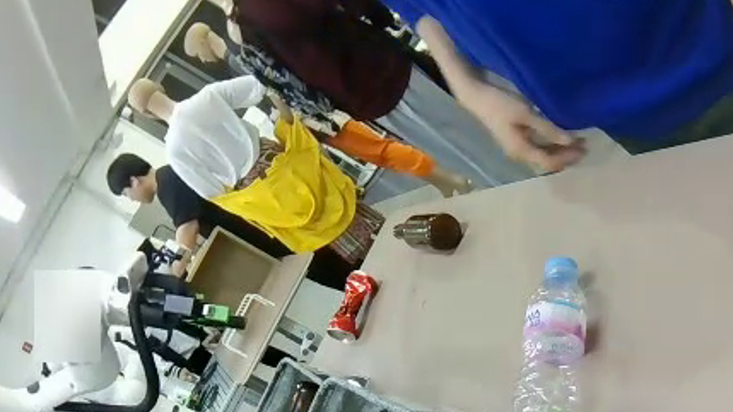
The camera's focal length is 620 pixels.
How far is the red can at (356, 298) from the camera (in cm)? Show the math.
Real size ≈ 12.3 cm
Edge pixels: (340, 339), (366, 274)
Apparent size = sqrt((366 - 340)^2 + (339 - 274)^2) = 70 px
Distance from the camera = focal length * real size / apparent size = 620 * 12.3 / 70 = 108.9 cm
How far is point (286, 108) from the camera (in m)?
2.539
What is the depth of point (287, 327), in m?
2.378
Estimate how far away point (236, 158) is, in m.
2.462
